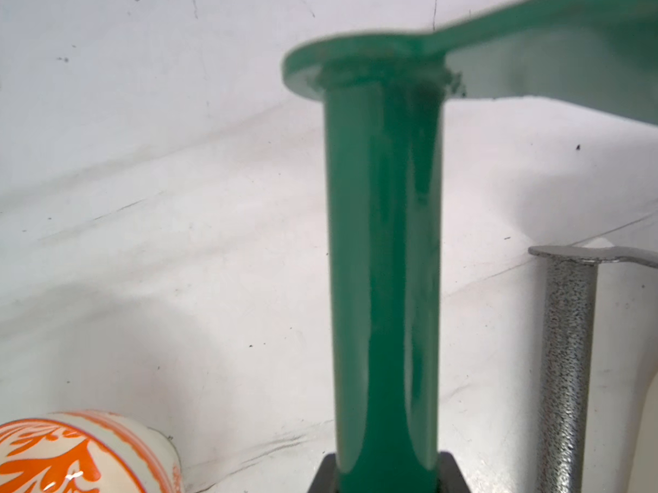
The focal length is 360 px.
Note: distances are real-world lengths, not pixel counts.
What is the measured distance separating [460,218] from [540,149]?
5.2cm

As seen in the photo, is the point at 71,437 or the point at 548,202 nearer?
the point at 548,202

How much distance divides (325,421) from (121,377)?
0.127 meters

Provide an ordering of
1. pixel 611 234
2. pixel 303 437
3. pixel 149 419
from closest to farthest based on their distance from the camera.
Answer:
pixel 611 234 → pixel 303 437 → pixel 149 419

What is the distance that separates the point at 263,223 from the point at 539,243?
0.151m

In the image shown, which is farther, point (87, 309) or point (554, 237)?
point (87, 309)

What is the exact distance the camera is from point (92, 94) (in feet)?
0.766

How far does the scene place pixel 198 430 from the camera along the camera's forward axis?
227 mm

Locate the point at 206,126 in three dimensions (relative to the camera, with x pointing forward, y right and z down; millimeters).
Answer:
(219, -67, -63)

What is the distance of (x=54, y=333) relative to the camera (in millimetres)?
245

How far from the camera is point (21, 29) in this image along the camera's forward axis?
242 mm

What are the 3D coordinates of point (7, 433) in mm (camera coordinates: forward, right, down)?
(187, -149, 82)

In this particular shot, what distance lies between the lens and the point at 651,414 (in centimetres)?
16.3

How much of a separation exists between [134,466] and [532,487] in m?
0.202

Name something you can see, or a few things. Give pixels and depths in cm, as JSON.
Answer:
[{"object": "grey speckled hoe", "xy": [561, 385], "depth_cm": 15.8}]

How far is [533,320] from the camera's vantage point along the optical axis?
0.183 metres

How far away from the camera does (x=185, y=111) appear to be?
22.1cm

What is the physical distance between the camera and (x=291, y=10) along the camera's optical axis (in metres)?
0.206
